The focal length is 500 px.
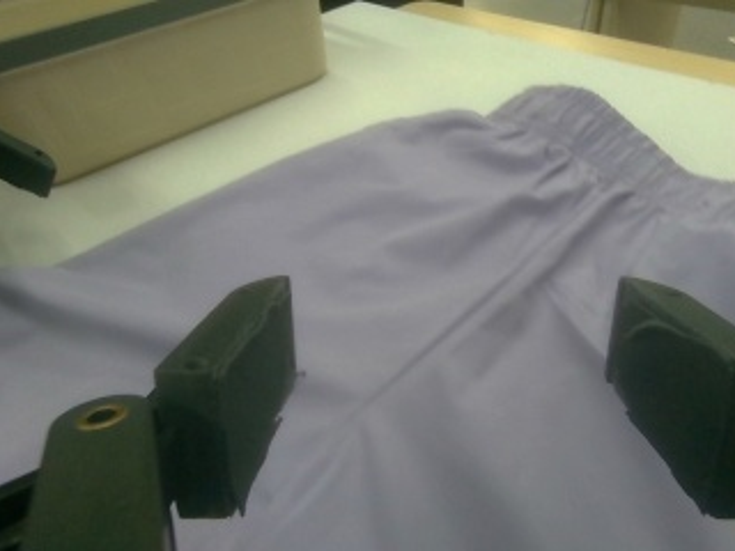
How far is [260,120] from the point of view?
0.384 meters

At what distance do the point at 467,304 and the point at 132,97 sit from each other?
27.3cm

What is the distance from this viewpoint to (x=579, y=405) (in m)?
0.177

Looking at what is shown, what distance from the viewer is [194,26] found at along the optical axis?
34.3 centimetres

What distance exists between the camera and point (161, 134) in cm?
37.3

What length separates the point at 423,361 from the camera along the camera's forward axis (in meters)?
0.202

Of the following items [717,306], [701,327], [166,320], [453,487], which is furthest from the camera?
[166,320]

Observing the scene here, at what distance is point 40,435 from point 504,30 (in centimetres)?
51.9

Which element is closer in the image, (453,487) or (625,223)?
(453,487)

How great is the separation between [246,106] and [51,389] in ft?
0.845

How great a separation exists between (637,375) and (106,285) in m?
0.257

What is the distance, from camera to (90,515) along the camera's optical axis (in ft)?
0.170

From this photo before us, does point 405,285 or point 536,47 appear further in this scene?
point 536,47

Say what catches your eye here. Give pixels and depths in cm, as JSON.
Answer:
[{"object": "tub", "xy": [138, 70], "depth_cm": 33.9}]

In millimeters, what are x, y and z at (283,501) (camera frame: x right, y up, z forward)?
(-28, -76, 170)

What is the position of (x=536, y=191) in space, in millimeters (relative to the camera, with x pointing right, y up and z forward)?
(94, 47, 271)

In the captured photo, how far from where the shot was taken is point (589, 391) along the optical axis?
0.591 ft

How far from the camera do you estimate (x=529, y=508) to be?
155 mm
